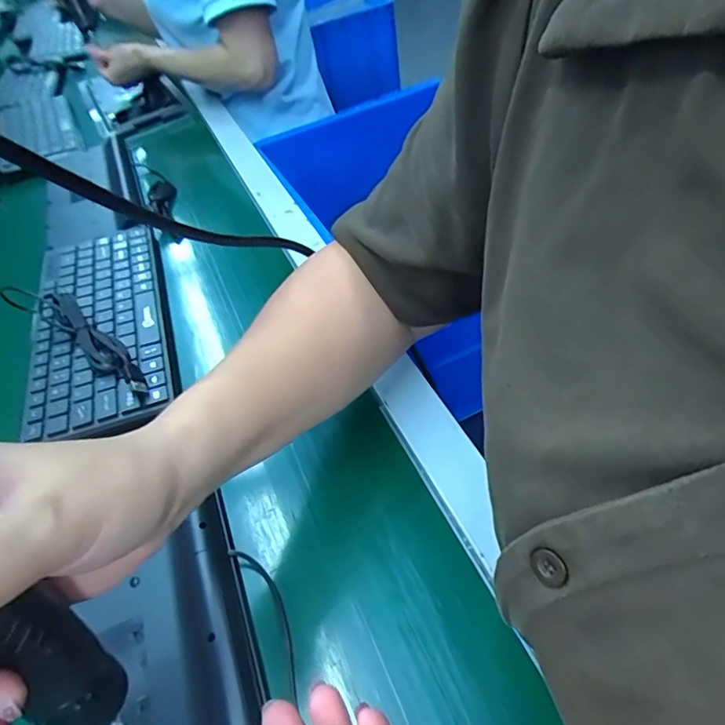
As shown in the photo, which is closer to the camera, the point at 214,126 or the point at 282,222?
the point at 282,222

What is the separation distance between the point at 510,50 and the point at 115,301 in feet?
1.469

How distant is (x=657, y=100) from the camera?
6.37 inches

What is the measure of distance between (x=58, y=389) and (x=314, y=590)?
0.891 feet

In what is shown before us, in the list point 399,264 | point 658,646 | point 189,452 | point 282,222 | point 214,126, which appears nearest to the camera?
point 658,646

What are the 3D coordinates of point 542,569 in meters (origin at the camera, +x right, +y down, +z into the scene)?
(0.062, 0.071, 0.181)

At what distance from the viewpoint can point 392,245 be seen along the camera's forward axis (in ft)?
0.981

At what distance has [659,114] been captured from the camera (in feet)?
0.532

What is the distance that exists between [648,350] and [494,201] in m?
0.094

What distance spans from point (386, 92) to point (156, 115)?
2.434 feet

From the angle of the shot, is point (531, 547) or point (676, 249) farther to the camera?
point (531, 547)

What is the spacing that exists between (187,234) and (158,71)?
77.0 centimetres

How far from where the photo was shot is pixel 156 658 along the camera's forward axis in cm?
30.0

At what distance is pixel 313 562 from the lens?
404mm

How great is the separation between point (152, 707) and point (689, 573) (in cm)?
27.9

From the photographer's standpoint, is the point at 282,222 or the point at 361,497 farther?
the point at 282,222

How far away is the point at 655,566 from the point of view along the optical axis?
0.154 m

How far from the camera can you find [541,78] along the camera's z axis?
19.5 cm

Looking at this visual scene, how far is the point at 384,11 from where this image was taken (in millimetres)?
1292

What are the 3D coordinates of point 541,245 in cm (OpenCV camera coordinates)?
(6.7, -4.4, 19.8)

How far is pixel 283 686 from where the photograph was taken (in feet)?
1.216

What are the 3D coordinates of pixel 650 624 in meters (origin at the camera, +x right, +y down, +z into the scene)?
(0.089, 0.081, 0.162)

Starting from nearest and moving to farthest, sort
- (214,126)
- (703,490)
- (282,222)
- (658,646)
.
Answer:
(703,490)
(658,646)
(282,222)
(214,126)
